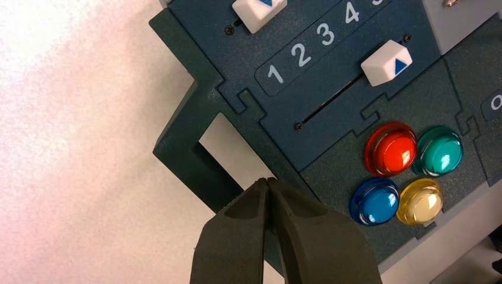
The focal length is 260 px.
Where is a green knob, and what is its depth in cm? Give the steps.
Location: (440, 143)
Opposite edges: (434, 175), (445, 126)
Size in the image = √((445 − 434)² + (175 − 126)²) = 50 px
True size ≈ 3.0 cm
Depth = focal length × true size / size in the image = 260 × 3.0 / 50 = 15.6 cm
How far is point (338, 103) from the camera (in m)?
0.133
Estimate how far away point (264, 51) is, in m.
0.117
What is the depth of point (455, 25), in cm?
13.4
